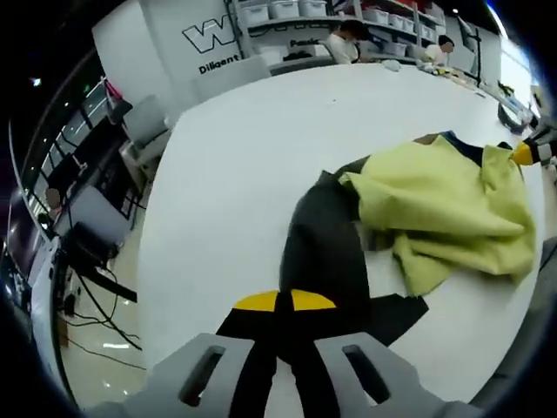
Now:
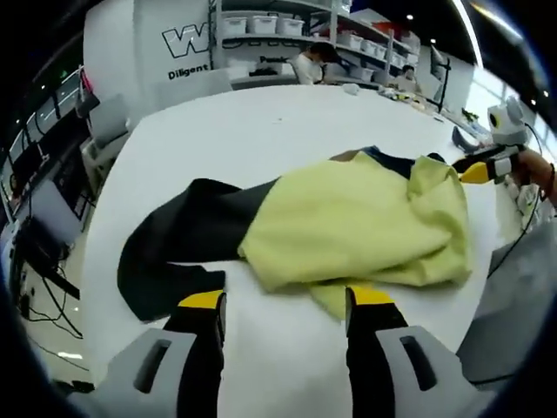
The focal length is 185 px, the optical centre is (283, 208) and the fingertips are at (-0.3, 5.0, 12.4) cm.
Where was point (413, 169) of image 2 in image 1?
[483, 156]
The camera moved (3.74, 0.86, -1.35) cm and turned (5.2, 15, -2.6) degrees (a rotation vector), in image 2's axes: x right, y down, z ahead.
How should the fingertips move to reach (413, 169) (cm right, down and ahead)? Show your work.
Match in image 1: (483, 156)
Lens distortion: too large to triangulate
Depth ≈ 23.8 cm
Right of the camera ≈ 21.0 cm
Down from the camera ≈ -6.3 cm
From the fingertips = (right, down, depth) - fingertips = (21.0, -6.3, 23.8) - (-0.3, 5.0, 12.4) = (21.3, -11.3, 11.4) cm
Is that point where the fingertips would close? no
